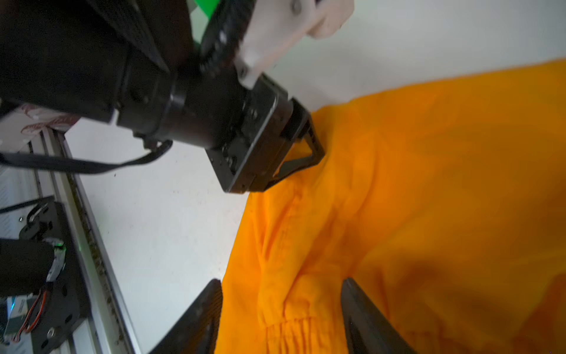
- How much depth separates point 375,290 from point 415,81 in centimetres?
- about 7.9 cm
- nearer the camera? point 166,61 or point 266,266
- point 166,61
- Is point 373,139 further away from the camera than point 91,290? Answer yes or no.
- no
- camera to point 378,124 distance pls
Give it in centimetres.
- about 19.3 cm
